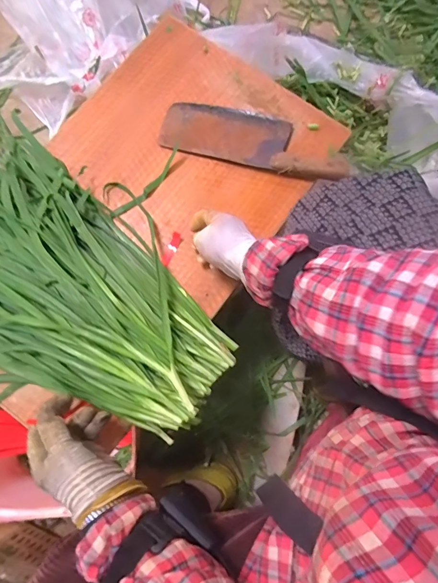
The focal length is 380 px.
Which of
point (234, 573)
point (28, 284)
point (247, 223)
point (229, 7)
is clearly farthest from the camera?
point (229, 7)

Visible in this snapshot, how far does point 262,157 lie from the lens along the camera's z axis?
566 millimetres

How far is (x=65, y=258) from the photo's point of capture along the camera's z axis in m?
0.467

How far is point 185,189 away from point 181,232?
0.225 ft

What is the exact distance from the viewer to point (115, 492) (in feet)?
1.217

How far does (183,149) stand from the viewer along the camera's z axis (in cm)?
57.2

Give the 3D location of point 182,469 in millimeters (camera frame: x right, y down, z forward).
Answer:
(-71, 345, 744)

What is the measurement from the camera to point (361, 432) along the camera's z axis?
35.1 cm

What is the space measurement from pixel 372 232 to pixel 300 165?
0.189 meters

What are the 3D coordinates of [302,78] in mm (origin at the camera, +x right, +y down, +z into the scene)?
(179, -458, 825)

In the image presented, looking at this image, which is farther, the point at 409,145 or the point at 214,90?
the point at 409,145

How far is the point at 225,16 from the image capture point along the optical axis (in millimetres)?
1021

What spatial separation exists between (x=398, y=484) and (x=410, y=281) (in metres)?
0.150

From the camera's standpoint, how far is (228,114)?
1.921ft

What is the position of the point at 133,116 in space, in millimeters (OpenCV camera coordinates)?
(-130, -268, 587)

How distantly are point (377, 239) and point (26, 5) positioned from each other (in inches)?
38.80

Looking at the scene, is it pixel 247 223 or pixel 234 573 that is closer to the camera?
pixel 234 573

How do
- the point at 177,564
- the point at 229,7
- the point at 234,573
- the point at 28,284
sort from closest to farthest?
the point at 177,564 < the point at 234,573 < the point at 28,284 < the point at 229,7

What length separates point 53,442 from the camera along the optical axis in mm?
390

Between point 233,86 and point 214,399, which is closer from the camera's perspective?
point 233,86

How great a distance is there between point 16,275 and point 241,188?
32.8 centimetres

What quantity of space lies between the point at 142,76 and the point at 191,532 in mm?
622

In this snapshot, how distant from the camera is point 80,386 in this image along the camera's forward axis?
17.83 inches
